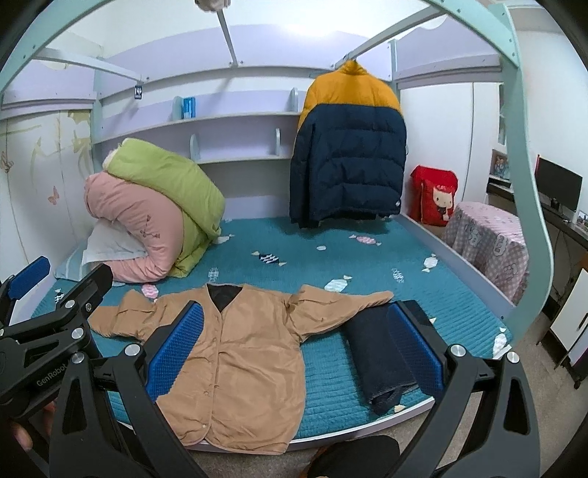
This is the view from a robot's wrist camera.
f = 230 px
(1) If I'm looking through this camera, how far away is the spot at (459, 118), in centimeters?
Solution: 131.0 centimeters
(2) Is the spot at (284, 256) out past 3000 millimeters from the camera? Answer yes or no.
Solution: No
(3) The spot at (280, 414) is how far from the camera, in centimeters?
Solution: 38.1 centimeters
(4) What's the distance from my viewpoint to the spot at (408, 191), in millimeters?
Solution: 1535 millimeters
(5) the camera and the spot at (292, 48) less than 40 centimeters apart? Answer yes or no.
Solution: No
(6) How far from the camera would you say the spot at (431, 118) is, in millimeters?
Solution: 1294 millimeters
